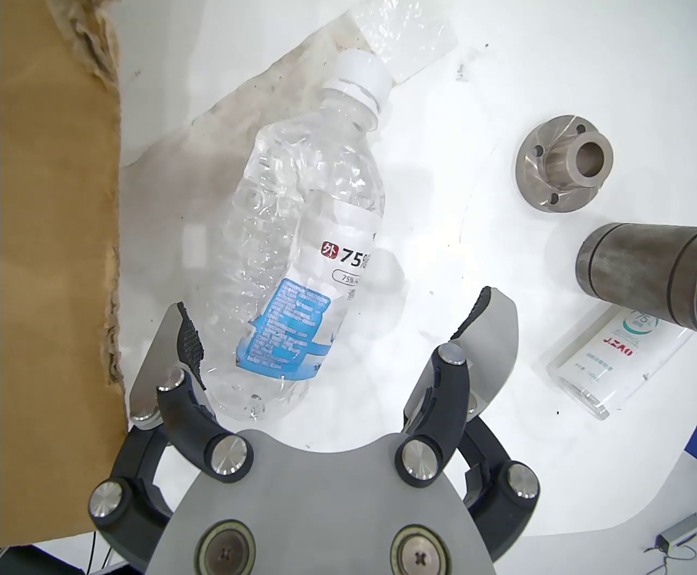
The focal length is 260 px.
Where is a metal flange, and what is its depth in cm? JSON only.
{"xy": [566, 166], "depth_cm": 13.3}
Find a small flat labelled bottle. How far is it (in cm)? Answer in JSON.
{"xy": [615, 354], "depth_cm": 15.2}
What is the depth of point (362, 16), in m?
0.140
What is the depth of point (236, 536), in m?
0.047
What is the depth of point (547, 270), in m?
0.171
